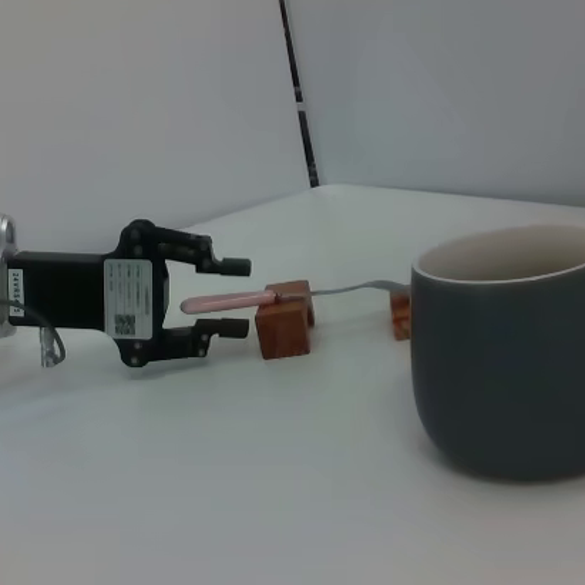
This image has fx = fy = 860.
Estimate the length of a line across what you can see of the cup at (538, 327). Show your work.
Actual size: about 11.1 cm
Endpoints: (538, 225), (538, 478)
Apparent size = 478 - 225 = 253 px
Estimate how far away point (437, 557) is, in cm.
31.5
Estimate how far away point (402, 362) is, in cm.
48.5
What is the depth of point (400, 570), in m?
0.31
